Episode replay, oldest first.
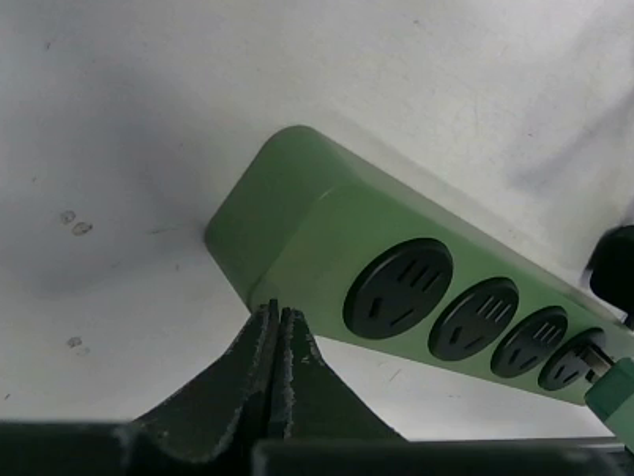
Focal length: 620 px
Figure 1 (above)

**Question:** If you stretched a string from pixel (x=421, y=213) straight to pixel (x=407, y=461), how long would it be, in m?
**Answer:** around 0.139 m

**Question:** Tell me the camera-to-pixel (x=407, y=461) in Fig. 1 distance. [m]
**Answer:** around 0.032 m

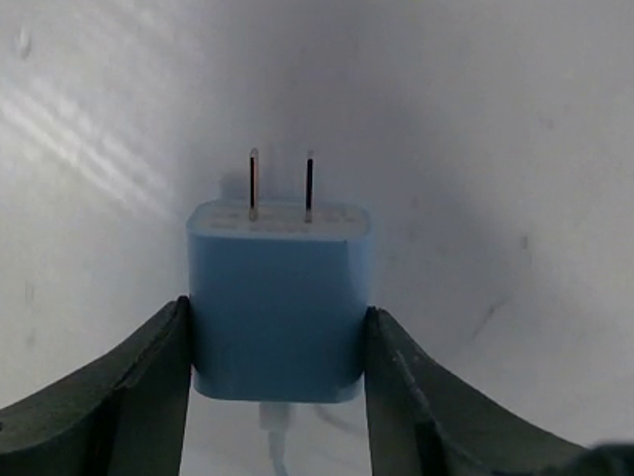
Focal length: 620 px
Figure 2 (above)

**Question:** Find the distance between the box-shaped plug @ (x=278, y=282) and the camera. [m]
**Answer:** around 0.132 m

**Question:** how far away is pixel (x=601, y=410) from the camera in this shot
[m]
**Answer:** around 0.195 m

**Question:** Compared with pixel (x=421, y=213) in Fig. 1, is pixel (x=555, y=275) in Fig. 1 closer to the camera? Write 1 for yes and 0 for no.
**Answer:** 0

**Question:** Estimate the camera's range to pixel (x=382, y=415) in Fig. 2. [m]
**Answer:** around 0.118 m

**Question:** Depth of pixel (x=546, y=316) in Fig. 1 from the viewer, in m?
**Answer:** around 0.234 m

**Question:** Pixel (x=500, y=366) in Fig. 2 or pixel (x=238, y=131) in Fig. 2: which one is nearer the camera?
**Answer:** pixel (x=238, y=131) in Fig. 2

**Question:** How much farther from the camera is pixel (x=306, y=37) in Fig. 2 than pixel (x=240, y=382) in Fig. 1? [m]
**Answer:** 0.052 m

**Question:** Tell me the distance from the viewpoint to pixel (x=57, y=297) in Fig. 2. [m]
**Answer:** around 0.167 m

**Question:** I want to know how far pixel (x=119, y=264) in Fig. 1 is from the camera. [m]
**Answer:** around 0.165 m

